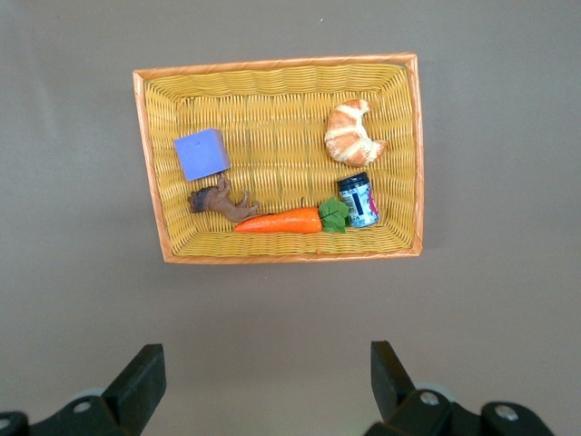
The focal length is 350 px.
Prompt: camera to the yellow basket distance pls
(in centimetres)
Response: 54.1

Prompt: Any idea how wide the yellow basket is, in centimetres?
Response: 38.8

